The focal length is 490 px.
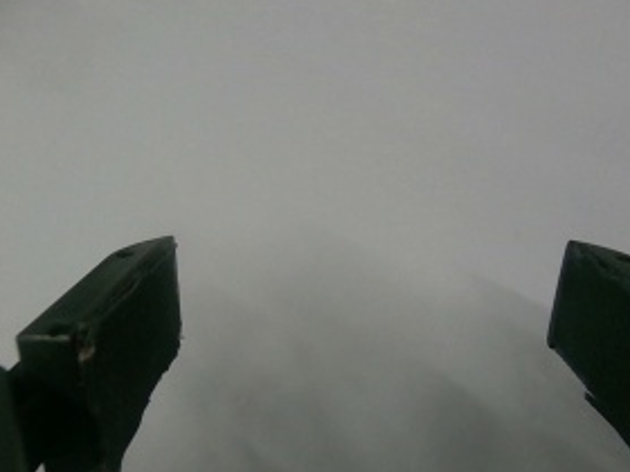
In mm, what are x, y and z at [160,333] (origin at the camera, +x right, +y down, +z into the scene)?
(-28, 18, 87)

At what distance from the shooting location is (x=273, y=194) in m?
0.178

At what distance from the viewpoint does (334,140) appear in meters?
0.196

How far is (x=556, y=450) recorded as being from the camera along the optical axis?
0.121 meters

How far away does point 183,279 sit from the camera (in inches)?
6.14

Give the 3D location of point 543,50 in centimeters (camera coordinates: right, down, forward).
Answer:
(11.0, -9.0, 23.6)

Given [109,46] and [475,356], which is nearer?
[475,356]

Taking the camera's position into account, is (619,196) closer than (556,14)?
Yes

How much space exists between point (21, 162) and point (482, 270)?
174 millimetres

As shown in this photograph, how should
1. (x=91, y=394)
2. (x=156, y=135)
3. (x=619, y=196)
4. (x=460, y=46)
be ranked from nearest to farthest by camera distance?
(x=91, y=394) < (x=619, y=196) < (x=156, y=135) < (x=460, y=46)

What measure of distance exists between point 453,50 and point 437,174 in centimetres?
8.8

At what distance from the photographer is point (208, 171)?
0.185m

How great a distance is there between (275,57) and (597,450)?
0.201m

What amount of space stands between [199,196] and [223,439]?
8.7 cm

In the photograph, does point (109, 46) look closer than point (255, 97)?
No

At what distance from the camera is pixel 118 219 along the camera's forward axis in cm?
17.0

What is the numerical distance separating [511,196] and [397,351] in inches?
2.99

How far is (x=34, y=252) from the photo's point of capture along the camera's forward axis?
0.161 meters

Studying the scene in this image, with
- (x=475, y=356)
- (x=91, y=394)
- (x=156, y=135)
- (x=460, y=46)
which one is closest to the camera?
(x=91, y=394)

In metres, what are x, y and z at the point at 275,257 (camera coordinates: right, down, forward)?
(-0.013, 0.007, 0.160)

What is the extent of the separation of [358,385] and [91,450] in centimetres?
7.8

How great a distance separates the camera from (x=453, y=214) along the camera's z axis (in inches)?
6.71

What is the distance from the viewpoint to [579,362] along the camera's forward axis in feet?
0.288
